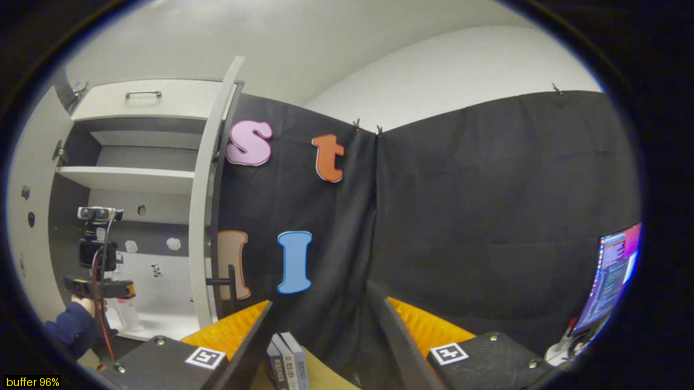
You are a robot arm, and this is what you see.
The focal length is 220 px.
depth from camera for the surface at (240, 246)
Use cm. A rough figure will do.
68 centimetres
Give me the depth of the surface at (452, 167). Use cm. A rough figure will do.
78 centimetres
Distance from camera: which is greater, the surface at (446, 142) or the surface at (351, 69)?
the surface at (351, 69)
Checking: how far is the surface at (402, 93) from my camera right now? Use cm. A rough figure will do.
120 centimetres
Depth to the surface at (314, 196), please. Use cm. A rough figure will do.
89 centimetres
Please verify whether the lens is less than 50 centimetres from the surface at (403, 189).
no
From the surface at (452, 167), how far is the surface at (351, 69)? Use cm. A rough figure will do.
153 centimetres
